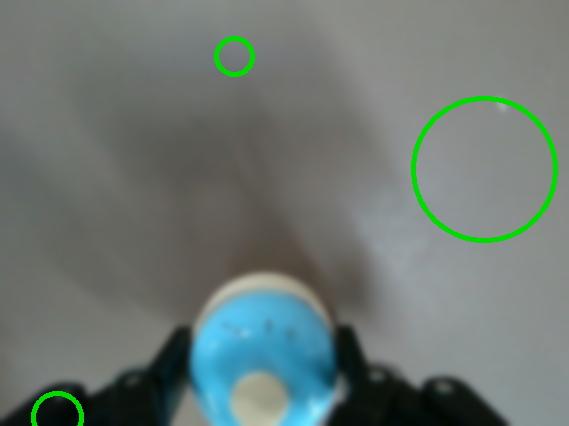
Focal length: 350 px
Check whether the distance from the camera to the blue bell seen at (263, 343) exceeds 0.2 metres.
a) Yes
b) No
b
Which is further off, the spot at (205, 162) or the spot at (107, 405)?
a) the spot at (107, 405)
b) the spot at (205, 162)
b
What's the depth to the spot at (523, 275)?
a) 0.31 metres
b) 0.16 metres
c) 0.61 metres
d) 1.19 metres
b
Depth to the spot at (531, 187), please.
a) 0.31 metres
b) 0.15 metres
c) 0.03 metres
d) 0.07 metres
b
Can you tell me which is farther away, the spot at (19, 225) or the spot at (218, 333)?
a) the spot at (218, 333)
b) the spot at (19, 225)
b
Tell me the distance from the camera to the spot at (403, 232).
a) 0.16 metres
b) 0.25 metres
a
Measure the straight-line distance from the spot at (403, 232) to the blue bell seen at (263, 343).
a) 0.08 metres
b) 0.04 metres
a
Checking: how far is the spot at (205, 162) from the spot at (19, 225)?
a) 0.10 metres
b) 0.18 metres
a
